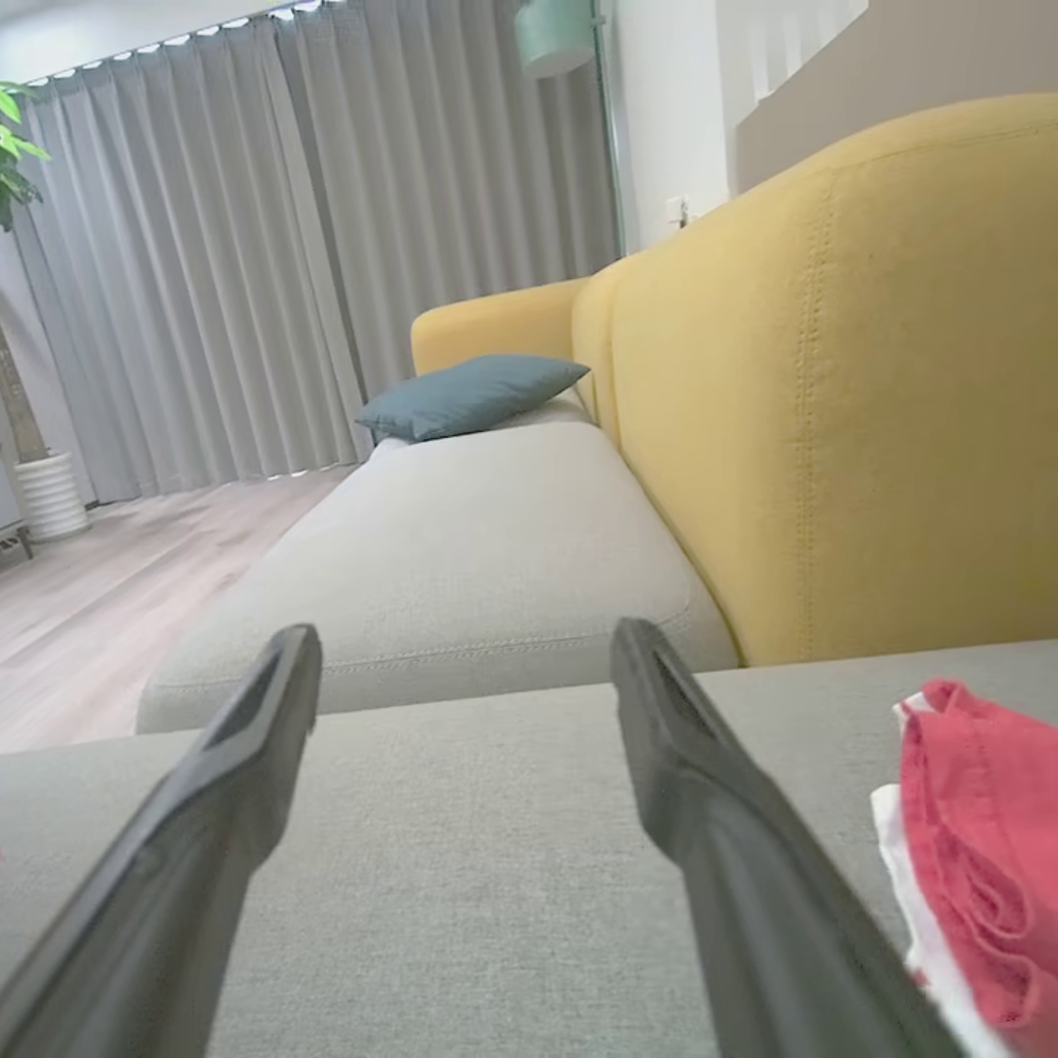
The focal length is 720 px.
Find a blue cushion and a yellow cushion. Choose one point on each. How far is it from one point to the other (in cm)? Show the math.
Blue cushion: at (451, 401), depth ≈ 169.6 cm
Yellow cushion: at (929, 343), depth ≈ 44.9 cm
Offset across the image ≈ 41.7 cm
Depth offset = 169.6 - 44.9 = 124.7 cm
Distance = √(offset across the image² + depth offset²) = √(41.7² + 124.7²) = 131.5 cm
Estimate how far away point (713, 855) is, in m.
0.073
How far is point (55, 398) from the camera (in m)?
3.788
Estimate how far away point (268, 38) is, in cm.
326.0
